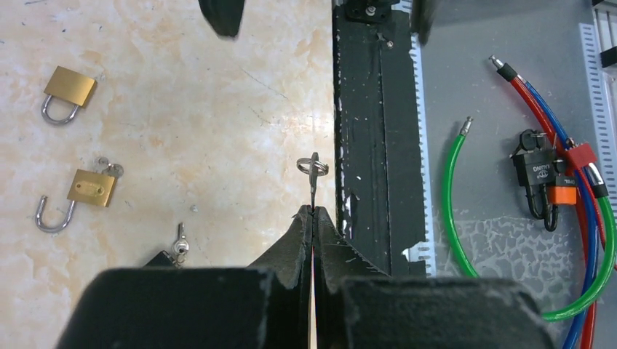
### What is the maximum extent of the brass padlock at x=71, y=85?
5.8 centimetres

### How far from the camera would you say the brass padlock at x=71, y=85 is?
31.6 centimetres

